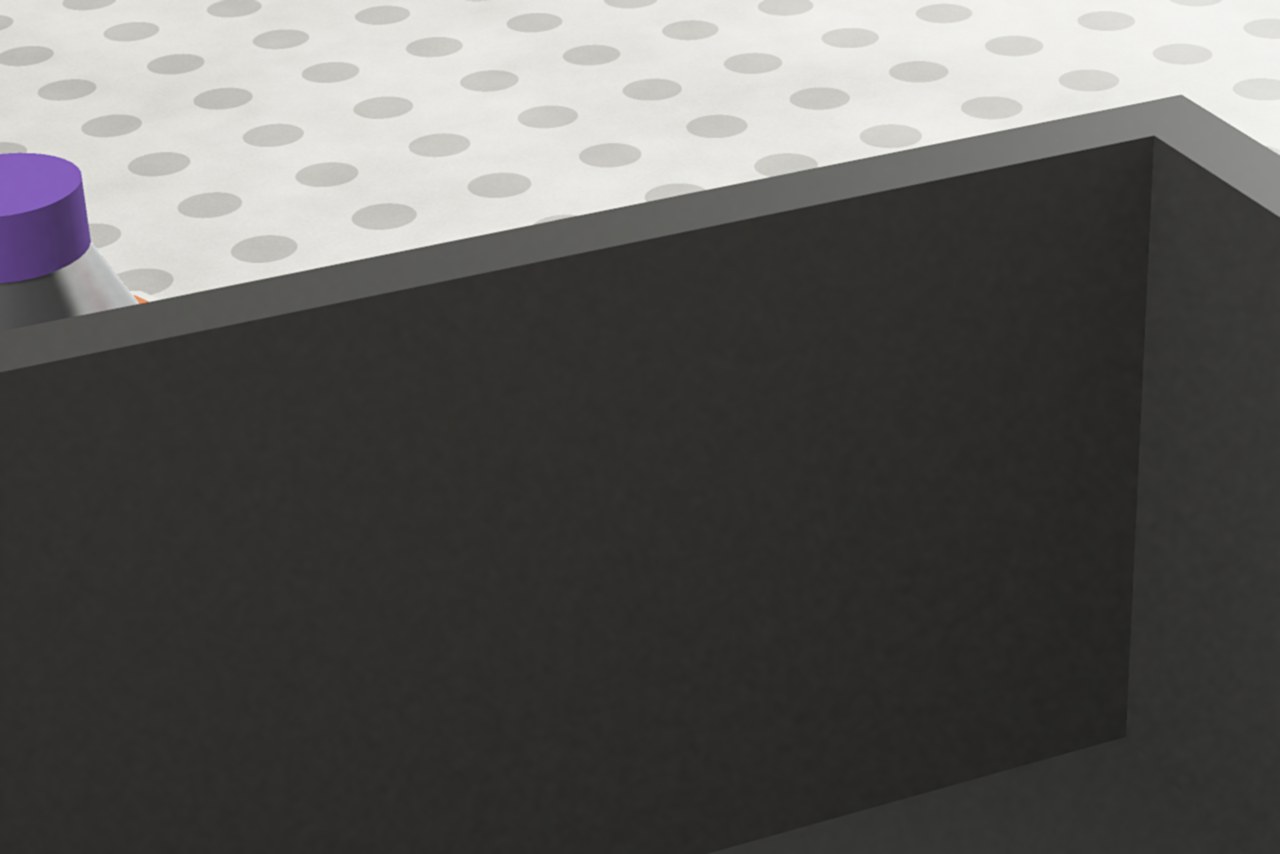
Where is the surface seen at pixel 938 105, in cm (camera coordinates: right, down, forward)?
(8.2, -8.9, 80.3)

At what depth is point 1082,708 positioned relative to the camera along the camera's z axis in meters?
0.518

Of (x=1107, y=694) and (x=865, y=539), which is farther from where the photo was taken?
(x=1107, y=694)

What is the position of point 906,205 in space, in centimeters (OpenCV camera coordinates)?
(4.2, -3.5, 45.8)

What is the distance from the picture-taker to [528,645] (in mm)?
466

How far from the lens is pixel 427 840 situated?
0.475m

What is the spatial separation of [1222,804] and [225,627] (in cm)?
17.5

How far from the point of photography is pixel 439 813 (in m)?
0.474

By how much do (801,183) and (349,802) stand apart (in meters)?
0.122

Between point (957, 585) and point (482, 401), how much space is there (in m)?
0.098

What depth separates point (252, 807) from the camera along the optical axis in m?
0.459

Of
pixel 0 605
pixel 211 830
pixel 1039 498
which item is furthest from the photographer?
pixel 1039 498

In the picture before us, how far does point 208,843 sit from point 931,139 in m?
0.382

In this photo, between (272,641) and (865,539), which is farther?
(865,539)

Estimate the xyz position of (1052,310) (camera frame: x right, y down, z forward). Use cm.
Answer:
(6.8, -1.9, 47.7)

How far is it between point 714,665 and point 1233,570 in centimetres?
8.7

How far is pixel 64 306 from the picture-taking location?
0.532m

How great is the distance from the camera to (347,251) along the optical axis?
733 mm

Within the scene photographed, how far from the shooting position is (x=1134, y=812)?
50.5 cm

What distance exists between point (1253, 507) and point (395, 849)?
0.489ft

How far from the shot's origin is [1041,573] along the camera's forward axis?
0.501 metres

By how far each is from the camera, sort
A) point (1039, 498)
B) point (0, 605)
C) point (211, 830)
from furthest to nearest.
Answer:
point (1039, 498)
point (211, 830)
point (0, 605)
